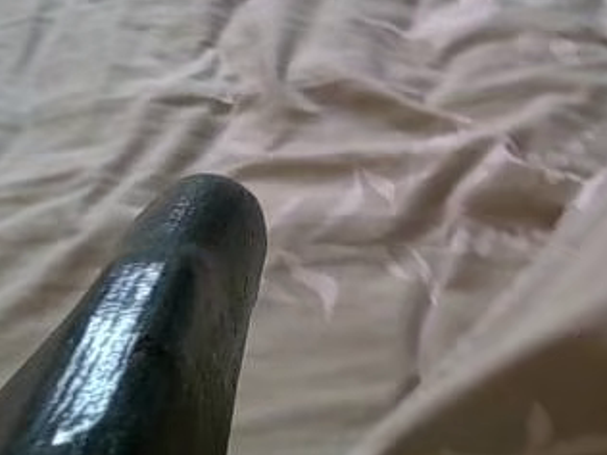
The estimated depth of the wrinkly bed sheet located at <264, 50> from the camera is 56 cm.
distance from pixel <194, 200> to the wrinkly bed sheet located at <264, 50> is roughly 49 cm
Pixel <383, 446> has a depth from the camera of 34 cm.
